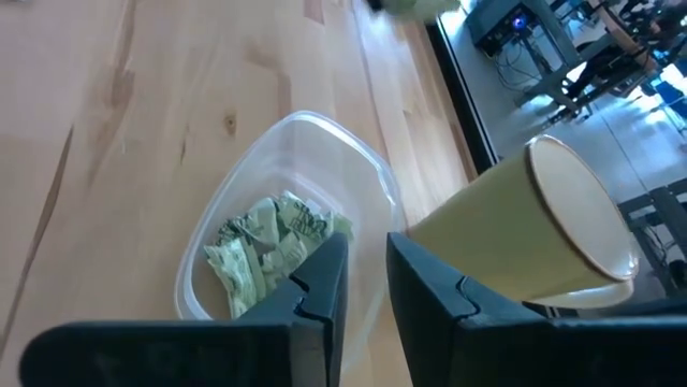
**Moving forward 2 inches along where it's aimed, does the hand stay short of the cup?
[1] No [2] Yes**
2

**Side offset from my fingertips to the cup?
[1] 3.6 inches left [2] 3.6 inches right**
2

